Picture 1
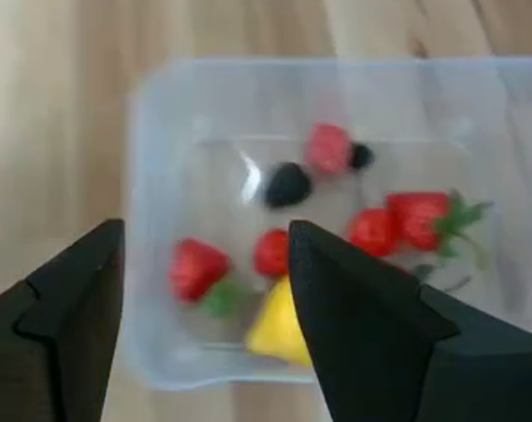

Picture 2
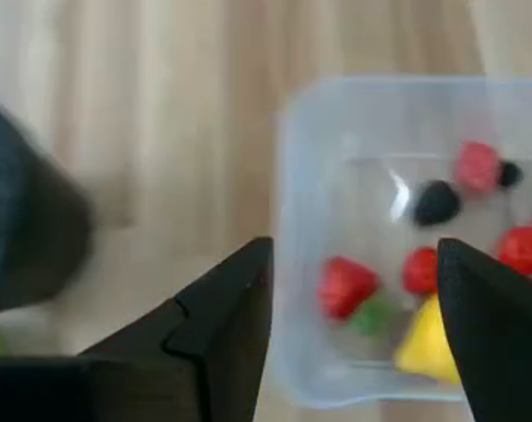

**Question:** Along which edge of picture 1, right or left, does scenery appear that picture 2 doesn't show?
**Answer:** Right.

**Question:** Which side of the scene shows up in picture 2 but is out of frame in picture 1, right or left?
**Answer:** Left.

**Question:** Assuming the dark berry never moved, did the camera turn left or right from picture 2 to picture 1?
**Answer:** Right.

